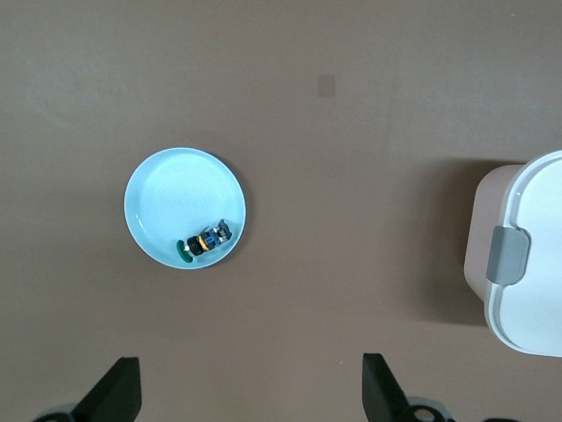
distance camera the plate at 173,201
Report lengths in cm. The camera is 57.8 cm from the plate at 173,201.
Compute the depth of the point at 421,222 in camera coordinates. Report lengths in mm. Its depth is about 567 mm.
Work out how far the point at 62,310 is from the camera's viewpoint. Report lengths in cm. Close to 62.3 cm.
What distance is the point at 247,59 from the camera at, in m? Approximately 0.541 m.
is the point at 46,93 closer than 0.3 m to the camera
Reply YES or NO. NO.
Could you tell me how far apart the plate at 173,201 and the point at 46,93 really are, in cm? About 24.9 cm apart.
